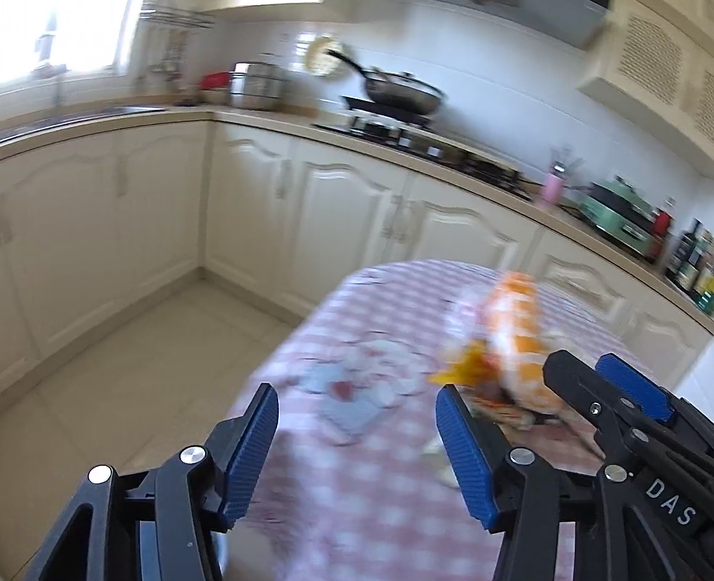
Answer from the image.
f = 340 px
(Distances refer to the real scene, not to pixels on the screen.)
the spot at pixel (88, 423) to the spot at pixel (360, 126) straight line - 1375 mm
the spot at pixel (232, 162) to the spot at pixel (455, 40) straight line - 1083 mm
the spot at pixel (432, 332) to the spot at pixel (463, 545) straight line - 217 mm
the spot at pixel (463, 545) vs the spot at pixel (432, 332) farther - The spot at pixel (432, 332)
